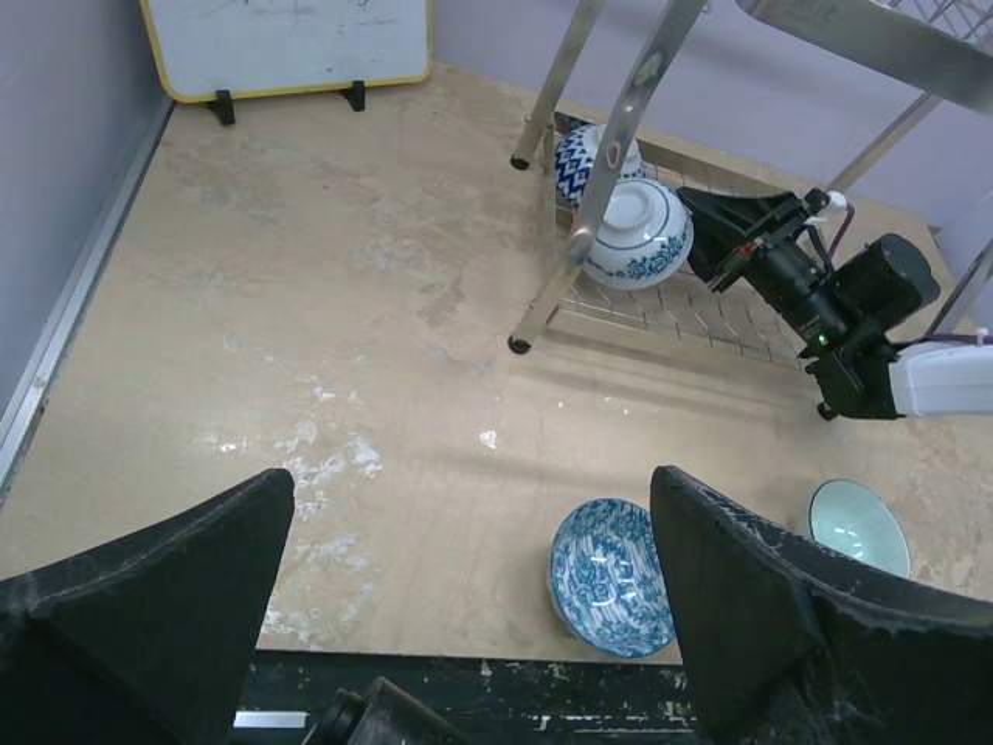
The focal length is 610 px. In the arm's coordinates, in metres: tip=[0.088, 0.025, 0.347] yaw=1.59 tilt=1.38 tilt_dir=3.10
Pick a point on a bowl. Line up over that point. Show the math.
Bowl: pixel (605, 573)
Going straight down, the gripper lands at: (340, 646)
Error right in the image ~ 0.208 m
Error up in the image ~ 0.062 m
Image right, in the arm's axes = (cos(yaw), sin(yaw)) = (cos(1.59), sin(1.59)) = (-0.019, 1.000)
Image up, in the arm's axes = (-sin(yaw), cos(yaw)) = (-1.000, -0.019)
Move = error right * image right + error up * image up = 0.208 * (-0.019, 1.000) + 0.062 * (-1.000, -0.019) = (-0.066, 0.207) m
Target = tip + move = (0.088, 0.025) + (-0.066, 0.207) = (0.022, 0.232) m
Distance to move = sqrt((-0.066)**2 + 0.207**2) = 0.217 m
Lined up before moving (within 0.02 m)? 0.217 >= 0.02, so no
